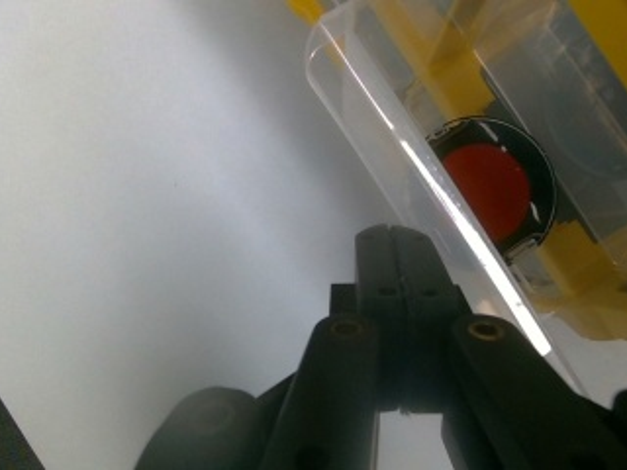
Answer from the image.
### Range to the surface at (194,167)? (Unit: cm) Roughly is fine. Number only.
30

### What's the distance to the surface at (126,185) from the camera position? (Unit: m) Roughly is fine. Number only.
0.30

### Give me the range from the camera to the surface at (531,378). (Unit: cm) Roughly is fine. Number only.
6

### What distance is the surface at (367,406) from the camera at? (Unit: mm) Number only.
57

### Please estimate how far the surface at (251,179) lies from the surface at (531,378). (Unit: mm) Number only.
260

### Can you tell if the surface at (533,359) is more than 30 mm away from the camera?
yes

